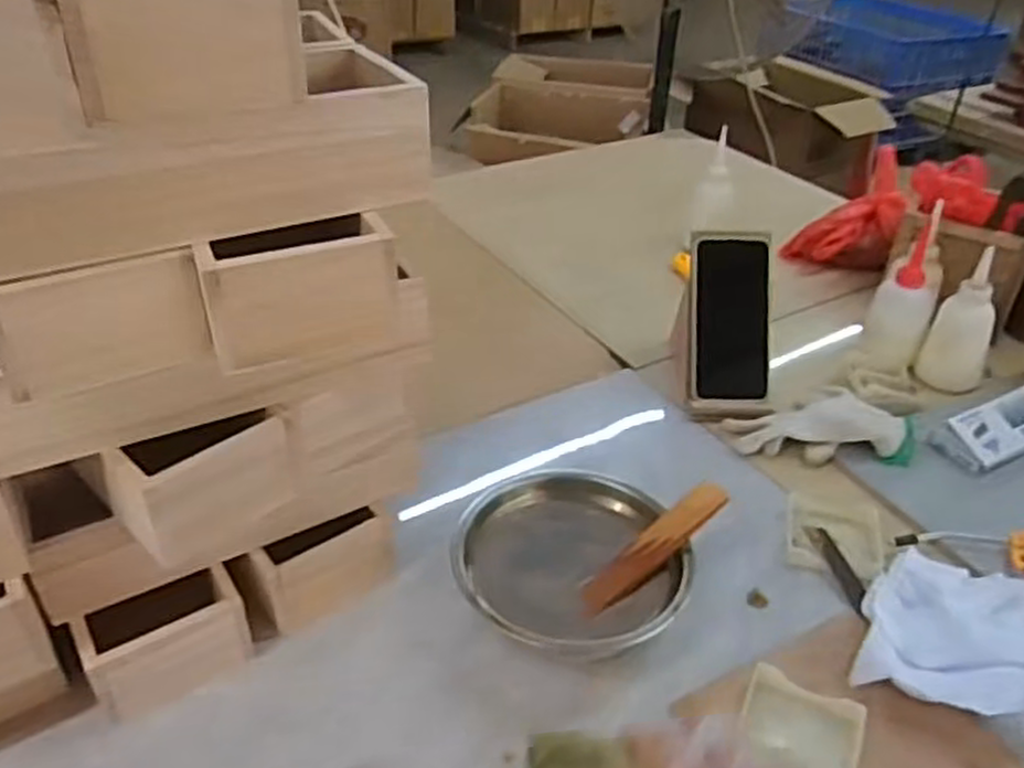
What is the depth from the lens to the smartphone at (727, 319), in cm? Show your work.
Edges: (732, 239), (731, 399)
True size parallel to the image plane ≈ 16.4 cm
Size in the image = √((732 - 731)² + (399 - 239)²) = 160 px
Focal length ≈ 820 px
Distance from the camera = focal length · true size / size in the image = 820 · 16.4 / 160 = 84.0 cm
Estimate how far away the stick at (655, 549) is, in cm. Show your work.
Edges: (585, 609), (721, 487)
True size parallel to the image plane ≈ 13.6 cm
Size in the image = √((721 - 585)² + (609 - 487)²) = 183 px
Distance from the camera = focal length · true size / size in the image = 820 · 13.6 / 183 = 60.9 cm
